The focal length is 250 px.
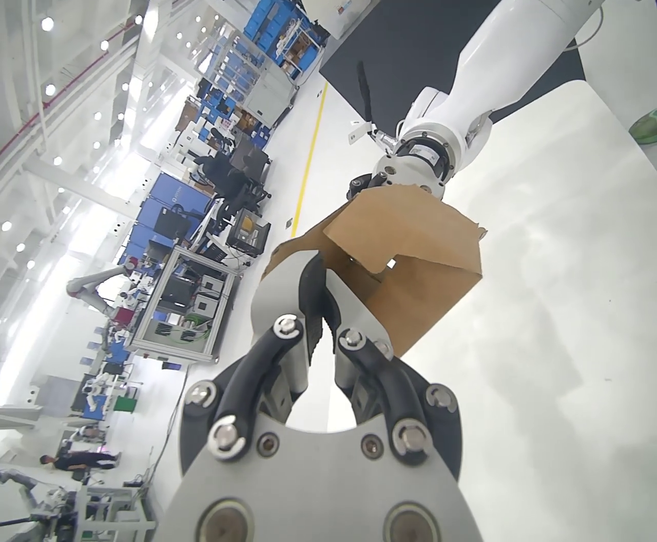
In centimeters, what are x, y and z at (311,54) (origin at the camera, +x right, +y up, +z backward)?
(-20.1, 509.9, -544.8)

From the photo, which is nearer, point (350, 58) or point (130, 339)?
point (350, 58)

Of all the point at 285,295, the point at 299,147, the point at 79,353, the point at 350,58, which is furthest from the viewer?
the point at 79,353

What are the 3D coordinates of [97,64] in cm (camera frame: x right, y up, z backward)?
(-558.9, 525.9, -547.0)

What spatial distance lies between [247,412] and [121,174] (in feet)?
28.875

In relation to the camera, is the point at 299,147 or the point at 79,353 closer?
the point at 299,147

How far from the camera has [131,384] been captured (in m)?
5.997

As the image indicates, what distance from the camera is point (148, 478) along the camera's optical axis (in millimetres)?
3156

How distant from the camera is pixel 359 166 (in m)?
2.163

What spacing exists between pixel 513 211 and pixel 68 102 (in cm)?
883.9

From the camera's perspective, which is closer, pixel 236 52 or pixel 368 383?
pixel 368 383

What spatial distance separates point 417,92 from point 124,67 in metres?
8.659

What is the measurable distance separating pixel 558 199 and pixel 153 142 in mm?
8739

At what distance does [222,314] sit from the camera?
9.788ft

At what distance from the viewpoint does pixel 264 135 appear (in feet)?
19.023

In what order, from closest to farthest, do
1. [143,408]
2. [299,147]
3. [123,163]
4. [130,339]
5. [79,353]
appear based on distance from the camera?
[130,339] → [299,147] → [143,408] → [79,353] → [123,163]

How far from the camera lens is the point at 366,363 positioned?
0.080 m

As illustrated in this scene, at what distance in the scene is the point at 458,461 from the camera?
0.060 meters

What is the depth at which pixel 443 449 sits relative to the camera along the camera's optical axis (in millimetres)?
62

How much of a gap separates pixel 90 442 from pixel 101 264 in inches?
181.93

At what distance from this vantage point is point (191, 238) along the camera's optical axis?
3124 mm

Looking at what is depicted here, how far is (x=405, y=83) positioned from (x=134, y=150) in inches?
324.41

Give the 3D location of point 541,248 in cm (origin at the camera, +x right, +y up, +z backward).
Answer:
(33.0, 3.9, -35.0)
